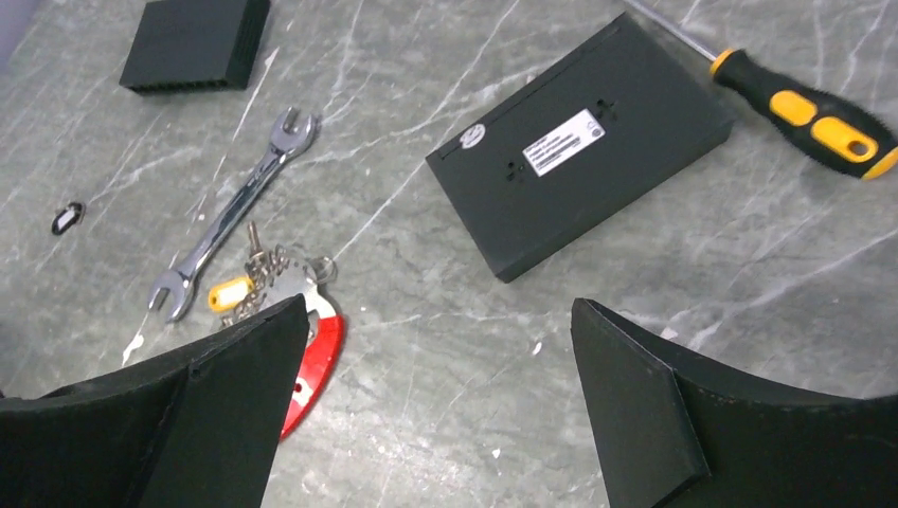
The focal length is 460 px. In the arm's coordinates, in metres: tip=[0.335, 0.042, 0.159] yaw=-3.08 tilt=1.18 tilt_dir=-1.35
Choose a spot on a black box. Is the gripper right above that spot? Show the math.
Black box: at (612, 121)
Going straight down, the gripper lands at: (536, 345)
Error right in the image ~ 0.057 m
Error up in the image ~ 0.127 m
Image right, in the arm's axes = (cos(yaw), sin(yaw)) = (cos(-3.08), sin(-3.08)) = (-0.998, -0.062)
Image up, in the arm's axes = (-sin(yaw), cos(yaw)) = (0.062, -0.998)
Move = error right * image right + error up * image up = 0.057 * (-0.998, -0.062) + 0.127 * (0.062, -0.998) = (-0.049, -0.130) m
Target = tip + move = (0.335, 0.042) + (-0.049, -0.130) = (0.286, -0.088) m
Length of the move = sqrt((-0.049)**2 + (-0.130)**2) = 0.139 m
Lined up (within 0.02 m)? 0.139 >= 0.02, so no
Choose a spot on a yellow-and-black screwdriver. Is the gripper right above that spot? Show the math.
Yellow-and-black screwdriver: at (833, 131)
Going straight down, the gripper lands at: (536, 345)
Error right in the image ~ 0.161 m
Error up in the image ~ 0.097 m
Image right, in the arm's axes = (cos(yaw), sin(yaw)) = (cos(-3.08), sin(-3.08)) = (-0.998, -0.062)
Image up, in the arm's axes = (-sin(yaw), cos(yaw)) = (0.062, -0.998)
Move = error right * image right + error up * image up = 0.161 * (-0.998, -0.062) + 0.097 * (0.062, -0.998) = (-0.155, -0.107) m
Target = tip + move = (0.335, 0.042) + (-0.155, -0.107) = (0.180, -0.065) m
Length of the move = sqrt((-0.155)**2 + (-0.107)**2) = 0.188 m
Lined up (within 0.02 m)? 0.188 >= 0.02, so no
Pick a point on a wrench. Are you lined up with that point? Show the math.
Wrench: at (291, 138)
Going straight down, the gripper lands at: (536, 345)
Error right in the image ~ -0.199 m
Error up in the image ~ 0.178 m
Image right, in the arm's axes = (cos(yaw), sin(yaw)) = (cos(-3.08), sin(-3.08)) = (-0.998, -0.062)
Image up, in the arm's axes = (-sin(yaw), cos(yaw)) = (0.062, -0.998)
Move = error right * image right + error up * image up = -0.199 * (-0.998, -0.062) + 0.178 * (0.062, -0.998) = (0.210, -0.165) m
Target = tip + move = (0.335, 0.042) + (0.210, -0.165) = (0.545, -0.123) m
Length of the move = sqrt(0.210**2 + (-0.165)**2) = 0.267 m
Lined up (within 0.02 m)? 0.267 >= 0.02, so no
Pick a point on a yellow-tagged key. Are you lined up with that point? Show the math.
Yellow-tagged key: at (229, 293)
Going straight down, the gripper lands at: (536, 345)
Error right in the image ~ -0.255 m
Error up in the image ~ 0.049 m
Image right, in the arm's axes = (cos(yaw), sin(yaw)) = (cos(-3.08), sin(-3.08)) = (-0.998, -0.062)
Image up, in the arm's axes = (-sin(yaw), cos(yaw)) = (0.062, -0.998)
Move = error right * image right + error up * image up = -0.255 * (-0.998, -0.062) + 0.049 * (0.062, -0.998) = (0.258, -0.033) m
Target = tip + move = (0.335, 0.042) + (0.258, -0.033) = (0.593, 0.009) m
Length of the move = sqrt(0.258**2 + (-0.033)**2) = 0.260 m
Lined up (within 0.02 m)? 0.260 >= 0.02, so no
